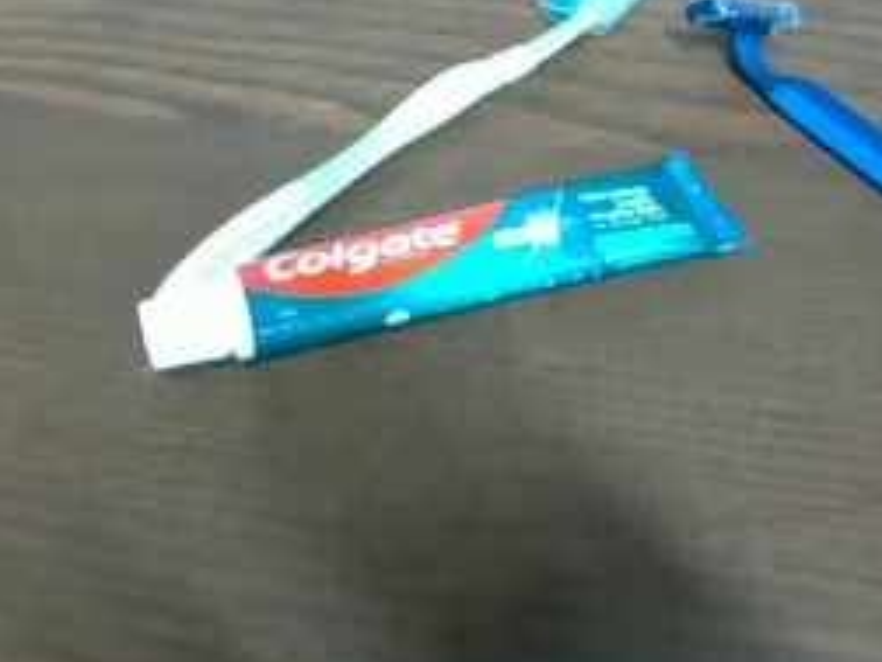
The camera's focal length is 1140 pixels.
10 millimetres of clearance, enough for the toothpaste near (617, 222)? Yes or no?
No

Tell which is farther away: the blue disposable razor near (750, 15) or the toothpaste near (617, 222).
The blue disposable razor

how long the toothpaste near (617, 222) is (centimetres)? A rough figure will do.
Around 14 centimetres

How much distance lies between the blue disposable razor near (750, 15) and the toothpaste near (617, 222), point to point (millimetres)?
Around 94 millimetres

